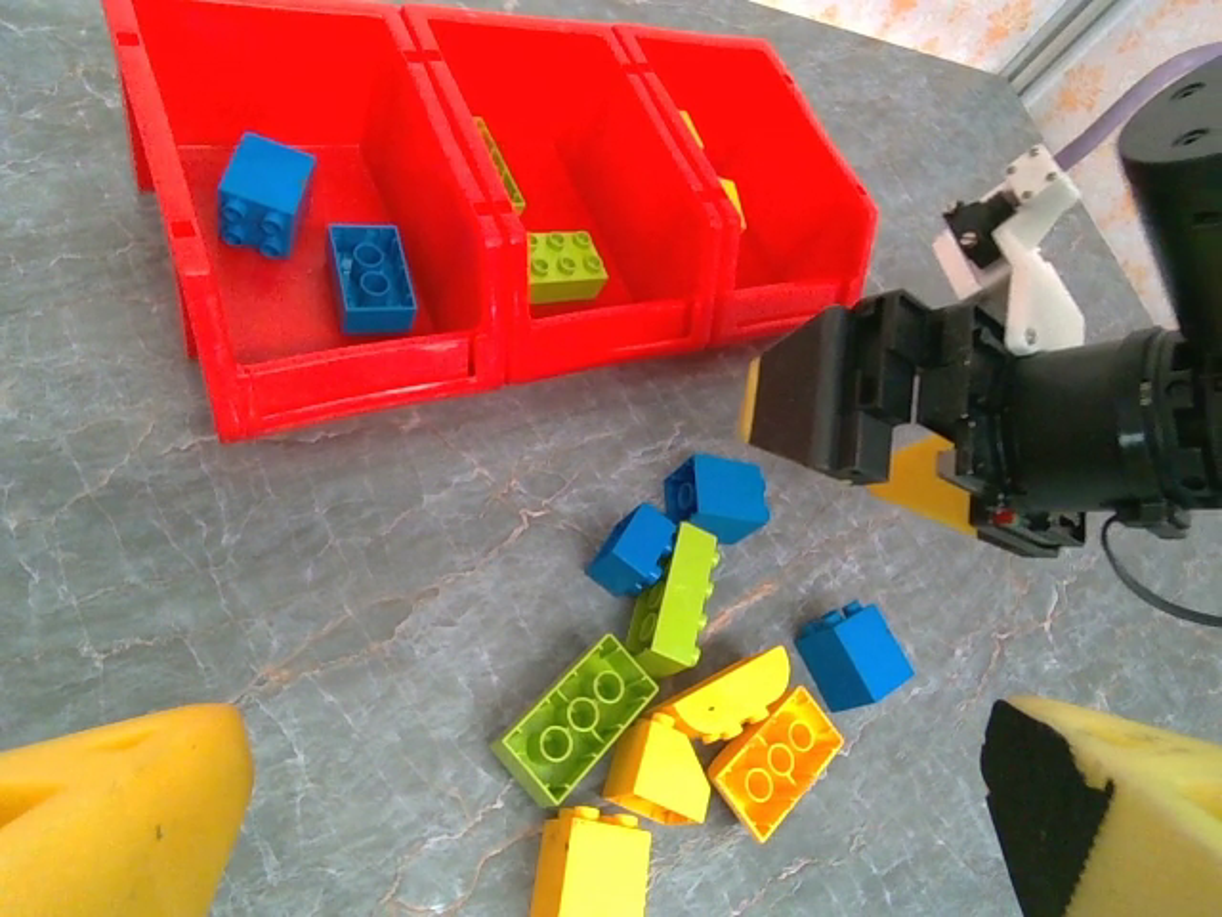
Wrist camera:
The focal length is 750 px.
Considering only the image's vertical axis, the way the long lime green brick at 554,746 lies from the blue brick at 375,297 is down.
In this shot, the vertical image direction of the blue lego at 264,182 with respect to the long lime green brick at 554,746 is up.
direction to move the blue lego at 264,182 to reach the long lime green brick at 554,746, left or right: right
To sit at the horizontal centre of the frame, the blue brick at 375,297 should move right.
